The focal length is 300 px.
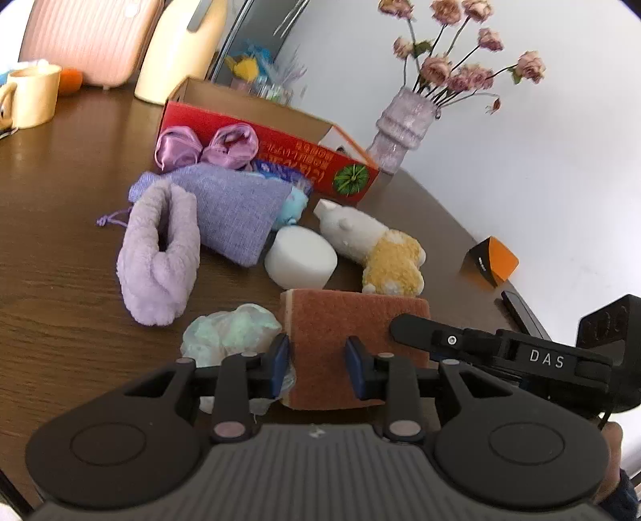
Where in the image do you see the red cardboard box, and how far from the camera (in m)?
(304, 156), 0.394 m

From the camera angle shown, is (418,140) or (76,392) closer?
(76,392)

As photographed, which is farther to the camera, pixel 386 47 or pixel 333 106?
pixel 333 106

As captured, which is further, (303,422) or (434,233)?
(434,233)

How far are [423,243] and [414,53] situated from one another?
1.549 ft

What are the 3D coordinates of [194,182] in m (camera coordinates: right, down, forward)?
(-0.111, -0.076, 0.243)

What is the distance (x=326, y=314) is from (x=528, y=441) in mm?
119

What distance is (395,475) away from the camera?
4.3cm

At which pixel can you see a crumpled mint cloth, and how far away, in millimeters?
[232,329], 133 millimeters

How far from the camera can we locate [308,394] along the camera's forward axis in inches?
5.54

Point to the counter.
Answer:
(60, 248)

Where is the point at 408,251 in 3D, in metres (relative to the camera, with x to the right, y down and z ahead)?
(0.092, -0.017, 0.298)

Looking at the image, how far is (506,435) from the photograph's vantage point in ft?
0.158

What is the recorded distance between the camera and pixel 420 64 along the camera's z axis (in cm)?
62.6

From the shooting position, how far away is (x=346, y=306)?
0.544 ft

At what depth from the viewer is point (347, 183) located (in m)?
0.444

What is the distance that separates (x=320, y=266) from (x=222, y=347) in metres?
0.136

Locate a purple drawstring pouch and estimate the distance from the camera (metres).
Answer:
(236,205), 0.246 metres

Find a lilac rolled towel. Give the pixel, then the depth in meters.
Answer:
(160, 256), 0.143 meters

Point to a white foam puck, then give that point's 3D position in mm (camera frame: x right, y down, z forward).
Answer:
[300,256], at (-15, -9, 244)

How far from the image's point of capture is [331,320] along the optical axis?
0.155 m

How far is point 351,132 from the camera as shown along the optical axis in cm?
133.0

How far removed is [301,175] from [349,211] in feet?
0.391
